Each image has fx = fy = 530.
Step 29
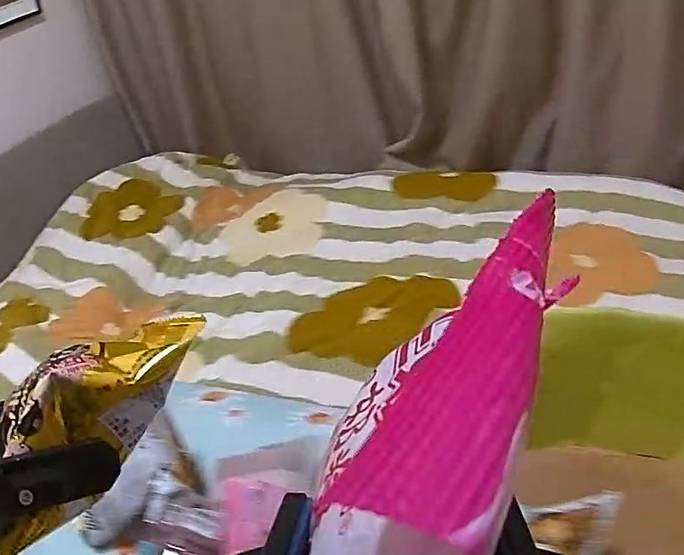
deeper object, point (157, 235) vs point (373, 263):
point (157, 235)
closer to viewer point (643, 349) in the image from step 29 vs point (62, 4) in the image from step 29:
point (643, 349) in the image from step 29
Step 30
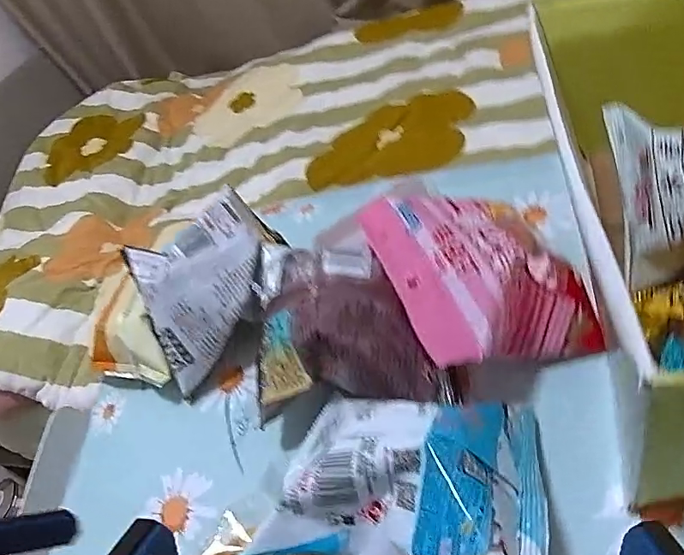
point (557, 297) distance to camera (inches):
10.1
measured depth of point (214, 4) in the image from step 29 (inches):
59.2
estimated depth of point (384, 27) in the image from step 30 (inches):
47.1
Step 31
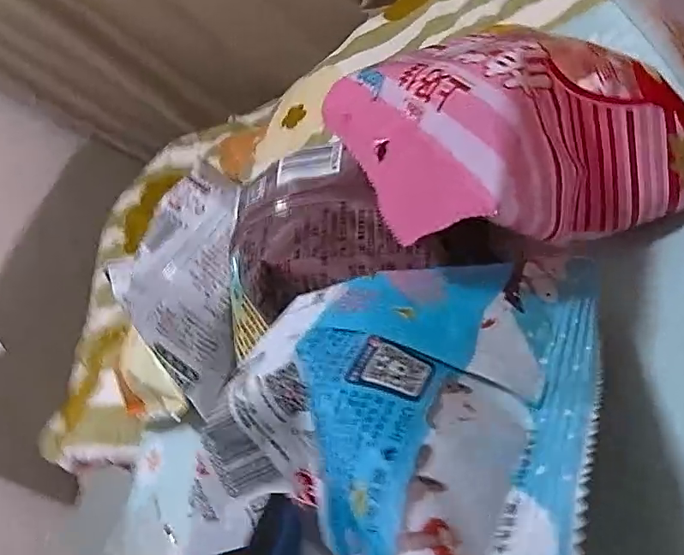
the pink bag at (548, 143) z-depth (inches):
5.0
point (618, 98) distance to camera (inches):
5.4
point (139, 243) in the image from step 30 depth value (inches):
36.8
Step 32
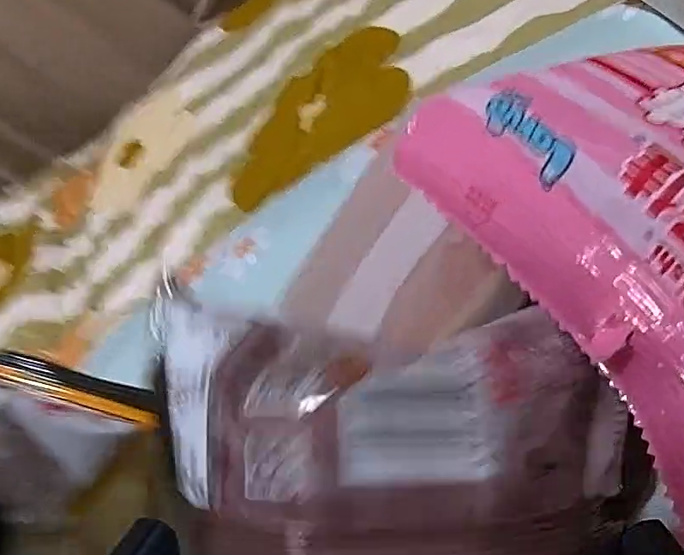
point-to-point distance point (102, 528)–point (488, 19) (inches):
24.4
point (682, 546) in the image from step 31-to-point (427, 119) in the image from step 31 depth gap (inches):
1.9
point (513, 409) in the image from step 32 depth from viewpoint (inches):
3.3
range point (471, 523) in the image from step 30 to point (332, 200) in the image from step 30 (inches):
13.8
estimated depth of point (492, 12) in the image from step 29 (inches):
45.8
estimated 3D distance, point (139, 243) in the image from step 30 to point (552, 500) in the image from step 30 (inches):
34.4
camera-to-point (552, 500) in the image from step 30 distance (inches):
8.8
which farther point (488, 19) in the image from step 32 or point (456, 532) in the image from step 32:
point (488, 19) in the image from step 32
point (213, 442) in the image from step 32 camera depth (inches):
4.0
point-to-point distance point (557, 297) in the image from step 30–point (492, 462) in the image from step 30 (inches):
4.2
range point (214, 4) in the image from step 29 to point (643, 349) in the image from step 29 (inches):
64.3
